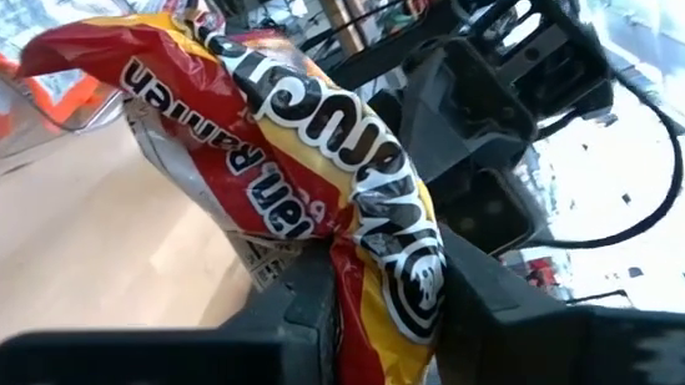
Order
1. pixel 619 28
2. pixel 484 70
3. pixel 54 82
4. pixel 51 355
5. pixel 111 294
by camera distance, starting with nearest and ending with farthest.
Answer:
pixel 51 355, pixel 484 70, pixel 54 82, pixel 111 294, pixel 619 28

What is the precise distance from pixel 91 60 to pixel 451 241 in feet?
0.311

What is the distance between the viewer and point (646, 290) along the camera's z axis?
3.697 metres

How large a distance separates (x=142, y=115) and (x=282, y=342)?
8.3 cm

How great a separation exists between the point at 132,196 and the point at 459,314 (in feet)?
1.435

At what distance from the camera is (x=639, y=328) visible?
3.8cm

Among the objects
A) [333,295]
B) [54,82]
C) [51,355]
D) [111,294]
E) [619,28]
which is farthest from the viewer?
[619,28]

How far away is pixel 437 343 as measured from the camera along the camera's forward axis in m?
0.079

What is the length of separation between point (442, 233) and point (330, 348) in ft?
0.126

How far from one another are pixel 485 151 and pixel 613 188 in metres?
4.476

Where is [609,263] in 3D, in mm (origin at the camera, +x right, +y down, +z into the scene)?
(2554, 677, 3985)

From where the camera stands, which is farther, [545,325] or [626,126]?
[626,126]

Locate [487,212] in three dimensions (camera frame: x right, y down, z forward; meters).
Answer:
(0.082, 0.011, 0.233)

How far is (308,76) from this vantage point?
92mm

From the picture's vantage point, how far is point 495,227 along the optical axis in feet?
0.761

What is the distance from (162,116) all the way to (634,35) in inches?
178.80

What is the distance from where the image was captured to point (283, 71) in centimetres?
9.1

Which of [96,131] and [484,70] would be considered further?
[96,131]

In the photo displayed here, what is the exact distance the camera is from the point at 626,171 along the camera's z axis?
150.25 inches

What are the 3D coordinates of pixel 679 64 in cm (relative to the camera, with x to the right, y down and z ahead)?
(268.5, -102.8, 328.2)

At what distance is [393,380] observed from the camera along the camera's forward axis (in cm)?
8.1

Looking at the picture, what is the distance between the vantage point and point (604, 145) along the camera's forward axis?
4.072 metres

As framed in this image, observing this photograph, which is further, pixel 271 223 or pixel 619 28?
pixel 619 28
